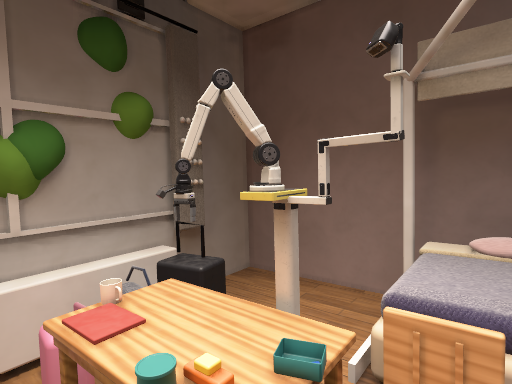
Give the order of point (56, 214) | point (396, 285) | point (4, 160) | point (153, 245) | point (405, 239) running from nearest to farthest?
point (396, 285)
point (4, 160)
point (56, 214)
point (405, 239)
point (153, 245)

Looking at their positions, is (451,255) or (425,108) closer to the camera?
(451,255)

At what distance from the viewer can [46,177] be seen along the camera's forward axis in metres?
2.047

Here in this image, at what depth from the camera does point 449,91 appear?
2.054m

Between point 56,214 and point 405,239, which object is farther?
point 405,239

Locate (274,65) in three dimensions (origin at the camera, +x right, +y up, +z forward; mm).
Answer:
(194, 1323, 3308)

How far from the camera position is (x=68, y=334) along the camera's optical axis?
1.098m

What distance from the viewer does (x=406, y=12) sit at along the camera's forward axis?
2.511m

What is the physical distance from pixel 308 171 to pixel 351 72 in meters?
0.977

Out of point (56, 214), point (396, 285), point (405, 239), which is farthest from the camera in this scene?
point (405, 239)

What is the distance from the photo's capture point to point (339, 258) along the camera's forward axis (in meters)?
2.999

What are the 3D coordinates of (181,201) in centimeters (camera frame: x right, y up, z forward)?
(-26.8, -3.4, 113.8)

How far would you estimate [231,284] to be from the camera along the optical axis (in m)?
3.120

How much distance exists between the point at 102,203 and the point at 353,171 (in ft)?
6.890

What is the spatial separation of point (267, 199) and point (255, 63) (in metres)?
2.721

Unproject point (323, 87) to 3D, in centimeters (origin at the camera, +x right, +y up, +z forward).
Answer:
(63.7, 98.7, 298.6)

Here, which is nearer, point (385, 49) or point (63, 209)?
point (385, 49)

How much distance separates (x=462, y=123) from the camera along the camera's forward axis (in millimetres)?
2330

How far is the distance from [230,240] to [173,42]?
1.988m

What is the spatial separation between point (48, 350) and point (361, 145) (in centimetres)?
258.3

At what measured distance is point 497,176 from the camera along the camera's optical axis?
7.297ft

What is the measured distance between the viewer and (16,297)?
1.739m

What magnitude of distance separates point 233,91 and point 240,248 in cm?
262.3
